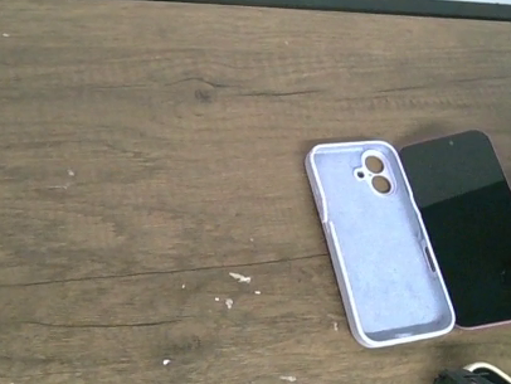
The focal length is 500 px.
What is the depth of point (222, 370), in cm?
30.6
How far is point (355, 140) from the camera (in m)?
0.394
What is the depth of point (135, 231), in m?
0.327
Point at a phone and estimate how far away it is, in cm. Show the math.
Pixel: (463, 198)
Endpoints: (446, 136), (509, 321)
Apparent size = sqrt((509 - 446)^2 + (321 - 136)^2) = 195 px
Physical size: about 15.1 cm
Distance = focal length * physical size / apparent size = 500 * 15.1 / 195 = 38.7 cm
